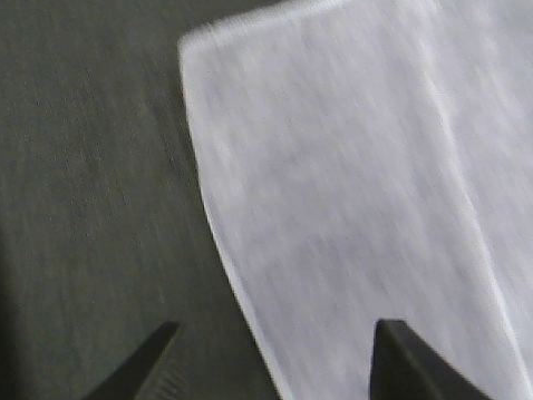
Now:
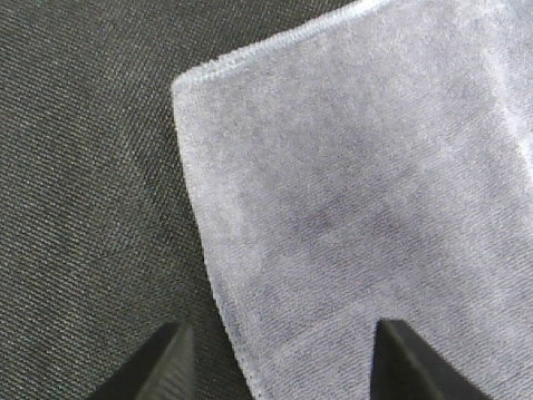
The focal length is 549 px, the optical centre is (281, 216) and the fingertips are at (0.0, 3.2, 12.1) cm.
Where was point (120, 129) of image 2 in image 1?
[138, 81]
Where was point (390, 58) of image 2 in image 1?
[348, 41]
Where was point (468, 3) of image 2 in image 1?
[408, 0]
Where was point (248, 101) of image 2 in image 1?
[240, 66]
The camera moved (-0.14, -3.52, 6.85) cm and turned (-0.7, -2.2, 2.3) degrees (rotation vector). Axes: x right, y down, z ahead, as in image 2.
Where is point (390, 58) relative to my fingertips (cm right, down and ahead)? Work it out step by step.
Same point in image 1: (348, 41)
Lens distortion: small
Without the rotation = (348, 41) rotated by (0.7, 2.2, -2.3) degrees = (363, 30)
Shift in y = 30 - 58 = -28 px
Pixels from centre = 30 - 216 = -186 px
Depth = (focal length * move down - pixels from centre * move ahead) / shift = (549 * (-3.52) - (-186) * 6.85) / (-28) = (-1932.48 - (-1274.1)) / (-28) = -658.38 / (-28) = 23.5 cm
Right of the camera = (x - centre x) * depth / focal length = (390 - 281) * 23.5 / 549 = 4.7 cm
Down from the camera = (y - centre y) * depth / focal length = (58 - 216) * 23.5 / 549 = -6.8 cm
Offset = (right, down, depth) - fingertips = (4.7, -6.8, 23.5) - (0.0, 3.2, 12.1) = (4.7, -10.0, 11.4) cm
Between the fingers? no
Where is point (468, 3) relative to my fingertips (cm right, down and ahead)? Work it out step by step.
Same point in image 1: (408, 0)
Lens distortion: small
Without the rotation = (408, 0) rotated by (0.7, 2.2, -2.3) degrees = (422, -15)
Shift in x = 422 - 468 = -46 px
Pixels from centre = 422 - 281 = 141 px
Depth = (focal length * move right - pixels from centre * move ahead) / shift = (549 * (-0.14) - 141 * 6.85) / (-46) = (-76.86 - 965.85) / (-46) = -1042.71 / (-46) = 22.7 cm
Right of the camera = (x - centre x) * depth / focal length = (468 - 281) * 22.7 / 549 = 7.7 cm
Down from the camera = (y - centre y) * depth / focal length = (3 - 216) * 22.7 / 549 = -8.8 cm
Offset = (right, down, depth) - fingertips = (7.7, -8.8, 22.7) - (0.0, 3.2, 12.1) = (7.7, -12.0, 10.6) cm
Between the fingers? no
